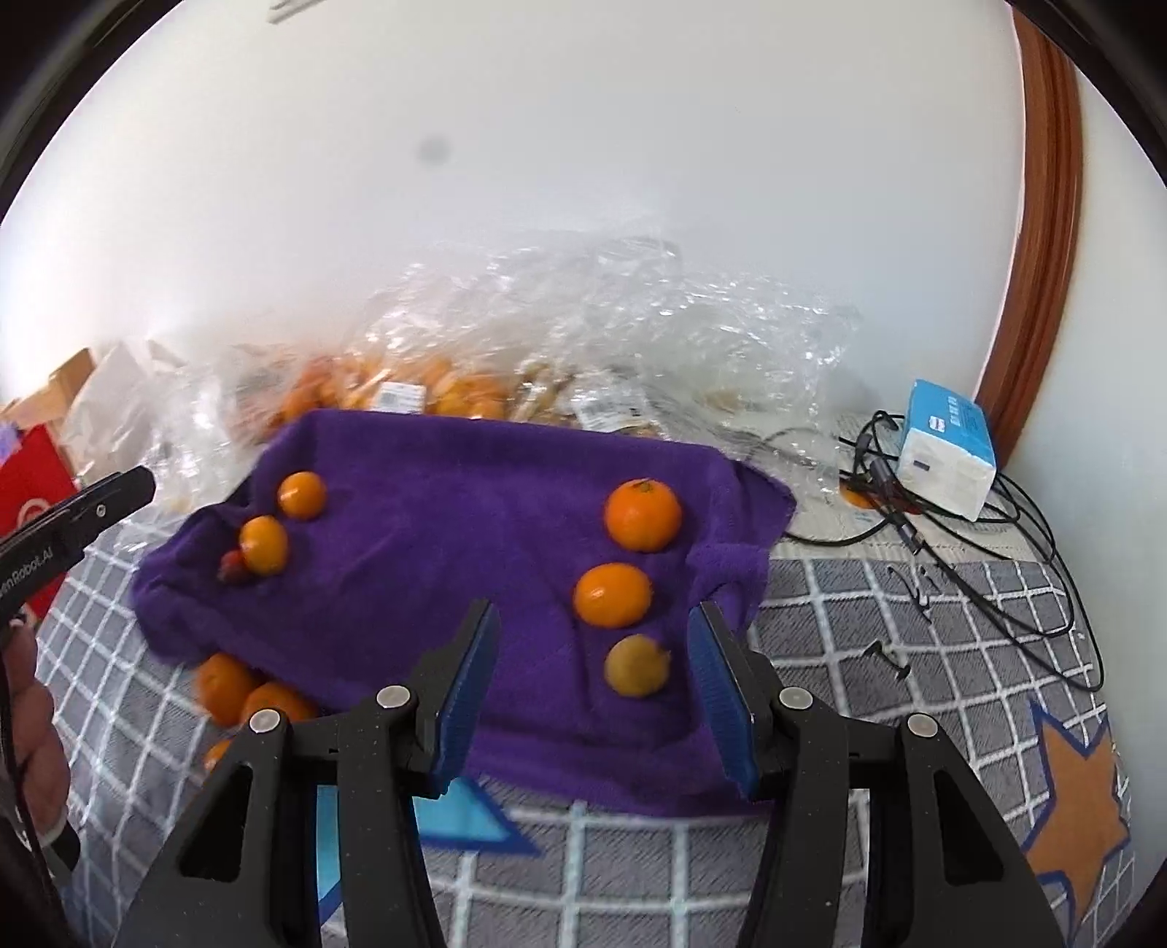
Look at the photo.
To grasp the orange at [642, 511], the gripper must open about 44 millimetres.
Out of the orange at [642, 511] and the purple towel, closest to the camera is the orange.
